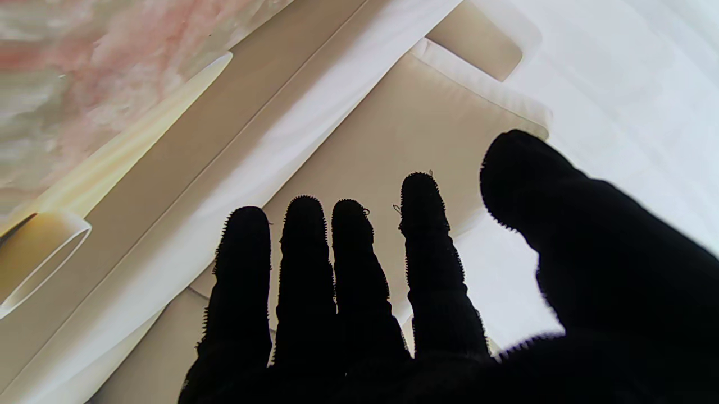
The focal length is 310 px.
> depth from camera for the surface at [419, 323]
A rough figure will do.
The surface at [419, 323] sits about 4 in away.
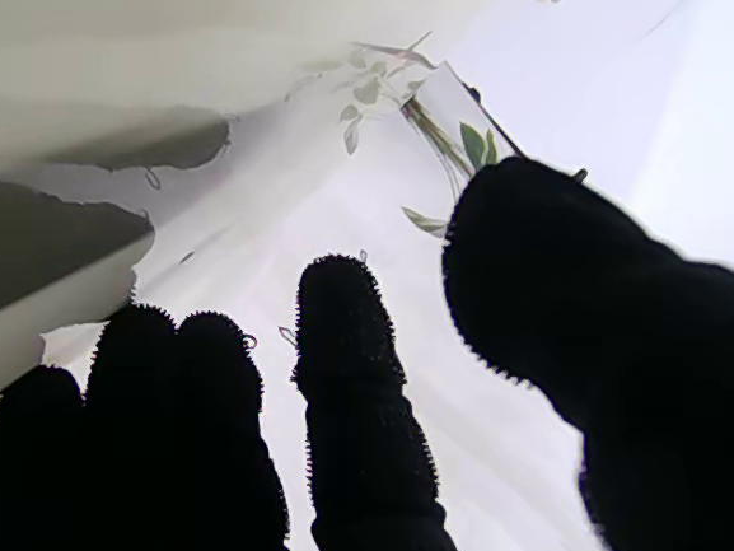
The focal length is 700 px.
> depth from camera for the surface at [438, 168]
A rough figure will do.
The surface at [438, 168] sits about 43 in away.
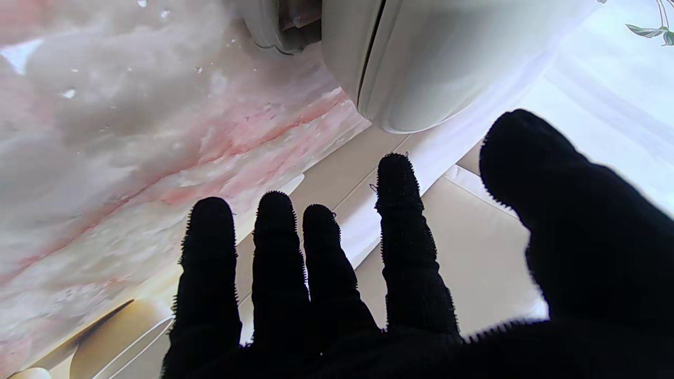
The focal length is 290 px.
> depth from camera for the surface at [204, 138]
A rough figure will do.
The surface at [204, 138] sits about 9 in away.
